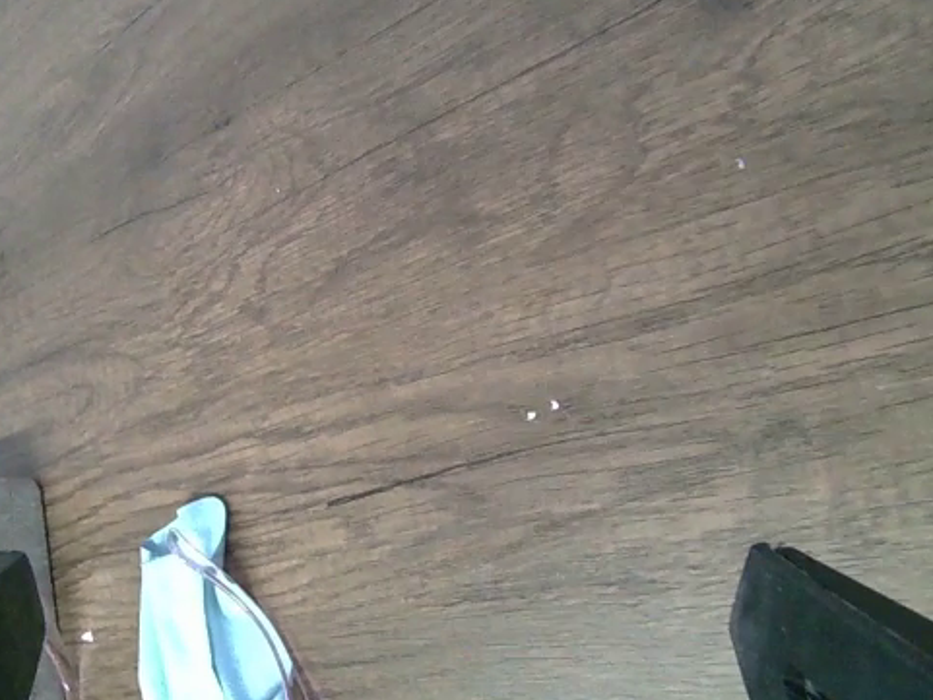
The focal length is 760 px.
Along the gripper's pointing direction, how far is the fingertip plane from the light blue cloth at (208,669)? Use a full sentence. The approach depth from the fingertips to the light blue cloth at (208,669) is about 128 mm.
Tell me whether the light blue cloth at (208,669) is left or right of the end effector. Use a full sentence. Relative to my fingers, the light blue cloth at (208,669) is on my left.
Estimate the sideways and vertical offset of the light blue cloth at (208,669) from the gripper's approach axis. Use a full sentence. Aligning the claw with the light blue cloth at (208,669) in the gripper frame takes 66 mm to the left and 168 mm down.
